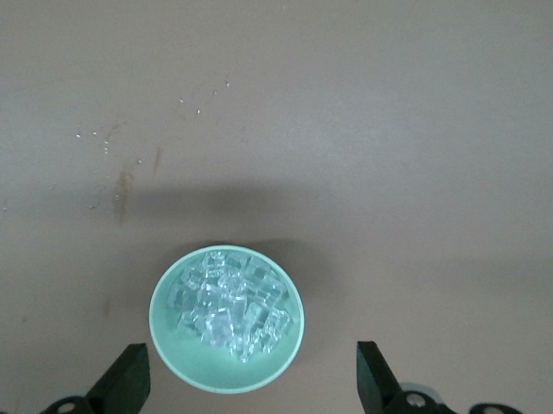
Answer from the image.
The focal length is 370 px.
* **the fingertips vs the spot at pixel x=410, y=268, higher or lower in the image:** lower
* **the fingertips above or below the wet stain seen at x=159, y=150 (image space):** below
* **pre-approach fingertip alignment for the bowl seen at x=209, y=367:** 5.2 centimetres to the left, 10.3 centimetres down
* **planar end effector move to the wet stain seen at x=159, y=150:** 9.9 centimetres to the left, 10.2 centimetres up
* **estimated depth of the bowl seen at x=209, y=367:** 34.5 centimetres
